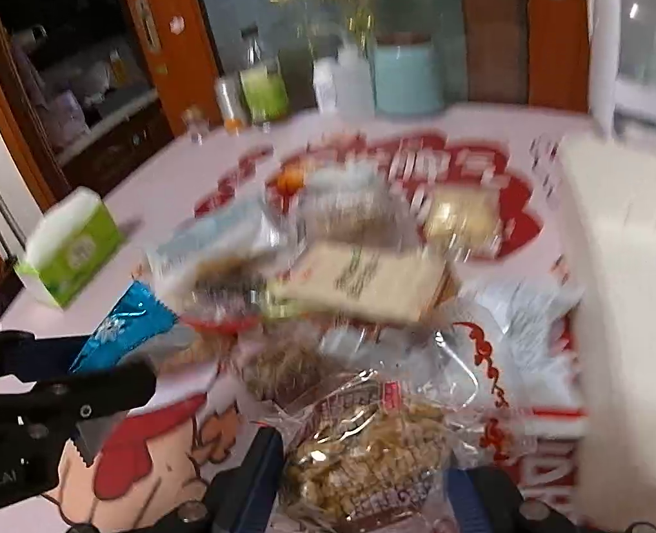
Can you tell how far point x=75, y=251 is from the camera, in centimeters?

42.3 centimeters

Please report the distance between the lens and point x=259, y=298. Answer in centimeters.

30.8 centimeters

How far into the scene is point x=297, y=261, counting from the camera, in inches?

13.0 inches

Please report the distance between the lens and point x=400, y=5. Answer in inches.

23.4 inches

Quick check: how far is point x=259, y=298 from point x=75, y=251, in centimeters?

29.1 centimeters

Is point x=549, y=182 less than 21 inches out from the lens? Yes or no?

Yes

